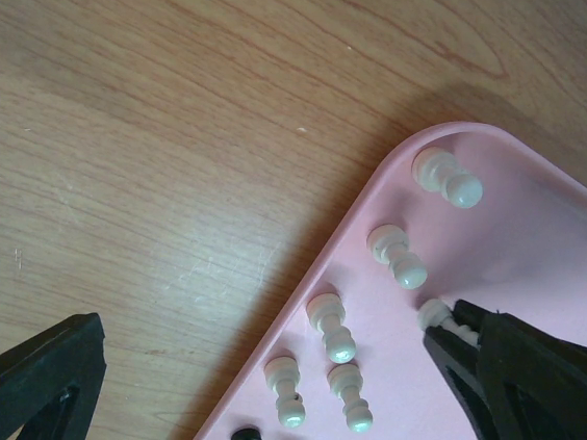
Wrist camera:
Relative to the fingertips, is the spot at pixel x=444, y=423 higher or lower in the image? lower
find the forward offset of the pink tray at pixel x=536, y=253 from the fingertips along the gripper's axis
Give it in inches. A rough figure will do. 3
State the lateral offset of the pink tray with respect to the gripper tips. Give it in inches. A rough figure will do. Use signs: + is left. -4
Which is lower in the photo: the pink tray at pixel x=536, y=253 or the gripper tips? the gripper tips
